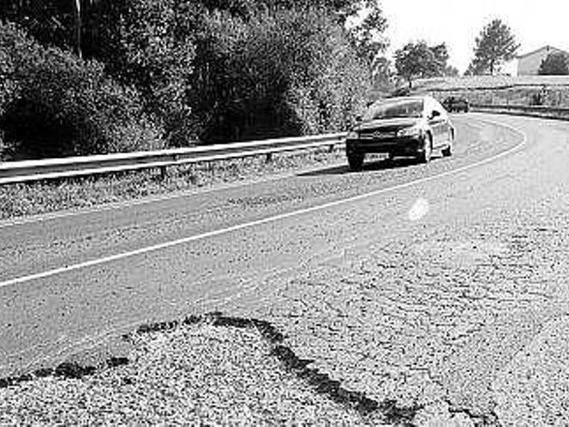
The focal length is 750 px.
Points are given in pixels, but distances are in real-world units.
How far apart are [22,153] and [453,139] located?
12.2 meters

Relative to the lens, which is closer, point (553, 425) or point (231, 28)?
point (553, 425)

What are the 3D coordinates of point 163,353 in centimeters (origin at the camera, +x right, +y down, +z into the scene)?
(-73, 84, 452)

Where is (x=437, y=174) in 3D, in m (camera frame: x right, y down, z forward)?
(3.07, -0.78, 14.96)

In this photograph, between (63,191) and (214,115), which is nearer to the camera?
(63,191)

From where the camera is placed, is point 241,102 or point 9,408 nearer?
point 9,408

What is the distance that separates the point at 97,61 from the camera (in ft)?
75.0

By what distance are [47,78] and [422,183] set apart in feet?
39.6

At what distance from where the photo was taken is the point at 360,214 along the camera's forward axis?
33.0 ft

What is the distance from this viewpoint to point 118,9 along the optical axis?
2392 cm

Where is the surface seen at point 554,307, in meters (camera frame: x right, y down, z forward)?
(1.95, 0.68, 5.35)

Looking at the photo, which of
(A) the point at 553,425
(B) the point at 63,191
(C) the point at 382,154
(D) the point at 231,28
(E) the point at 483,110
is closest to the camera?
(A) the point at 553,425

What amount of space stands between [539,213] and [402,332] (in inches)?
204

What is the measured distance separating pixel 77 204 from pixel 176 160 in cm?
442

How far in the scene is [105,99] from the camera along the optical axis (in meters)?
21.5

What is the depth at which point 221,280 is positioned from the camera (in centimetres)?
644

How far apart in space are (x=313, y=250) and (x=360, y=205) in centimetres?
337

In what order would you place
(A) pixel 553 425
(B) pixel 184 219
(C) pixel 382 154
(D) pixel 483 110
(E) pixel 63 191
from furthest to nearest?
(D) pixel 483 110 → (C) pixel 382 154 → (E) pixel 63 191 → (B) pixel 184 219 → (A) pixel 553 425

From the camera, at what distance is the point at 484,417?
3.56 m

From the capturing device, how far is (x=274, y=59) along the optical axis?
2564cm

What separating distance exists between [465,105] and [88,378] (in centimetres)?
6459

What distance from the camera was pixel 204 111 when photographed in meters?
27.0

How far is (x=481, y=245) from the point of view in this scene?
24.9 ft
